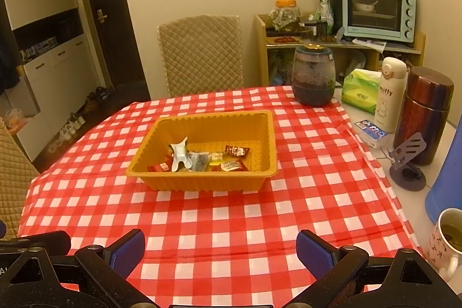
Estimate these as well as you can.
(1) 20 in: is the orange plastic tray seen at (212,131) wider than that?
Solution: No
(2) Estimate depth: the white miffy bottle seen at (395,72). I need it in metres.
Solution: 0.475 m
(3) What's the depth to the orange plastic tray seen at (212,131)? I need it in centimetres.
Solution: 60.3 cm
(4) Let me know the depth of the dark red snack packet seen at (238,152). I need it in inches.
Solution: 21.9 in
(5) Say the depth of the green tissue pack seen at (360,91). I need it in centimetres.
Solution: 65.5 cm
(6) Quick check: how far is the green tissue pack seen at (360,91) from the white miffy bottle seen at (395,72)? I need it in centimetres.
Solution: 18.0 cm
